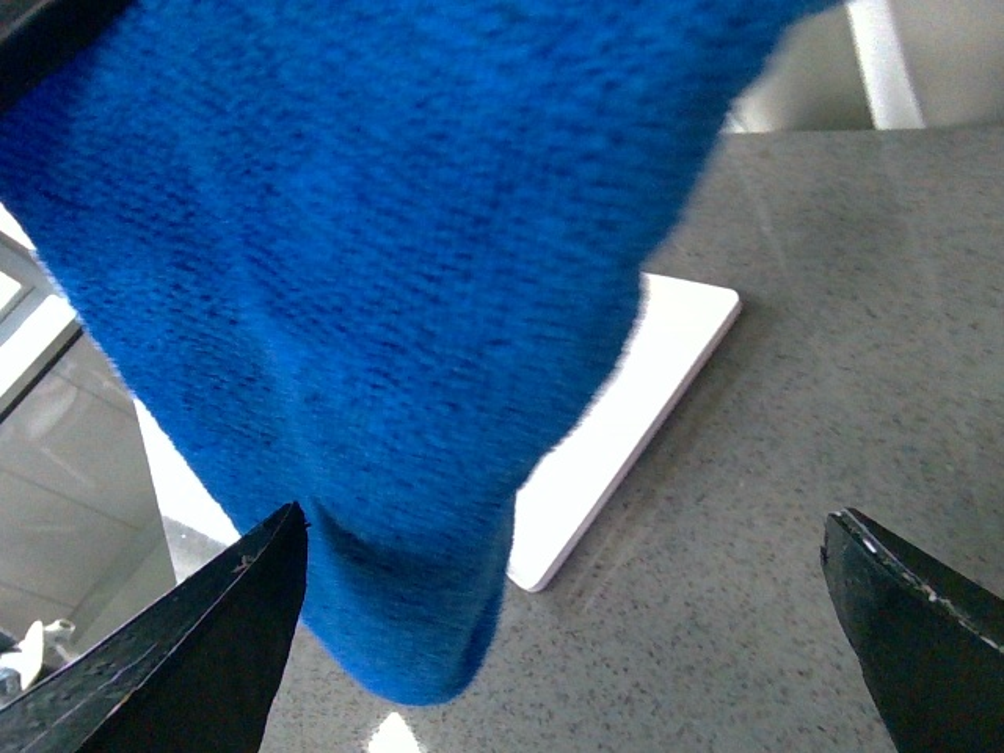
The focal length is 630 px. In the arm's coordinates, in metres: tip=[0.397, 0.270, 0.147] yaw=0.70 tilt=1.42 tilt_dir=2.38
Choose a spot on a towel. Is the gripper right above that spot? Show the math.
Towel: at (360, 314)
Going straight down, the gripper lands at: (551, 524)
Gap right in the picture ≈ 0.003 m
Gap up in the picture ≈ -0.001 m
Picture right, in the arm's axes = (cos(yaw), sin(yaw)) = (cos(0.70), sin(0.70)) = (0.765, 0.644)
Picture up, in the arm's axes = (-sin(yaw), cos(yaw)) = (-0.644, 0.765)
Move = gap right × picture right + gap up × picture up = 0.003 × (0.765, 0.644) + (-0.001) × (-0.644, 0.765) = (0.003, 0.001) m
Goal = tip + move = (0.397, 0.270) + (0.003, 0.001) = (0.400, 0.271) m
Length of the move = √(0.003² + 0.001²) = 0.003 m
Lined up (within 0.02 m)? 0.003 < 0.02, so yes
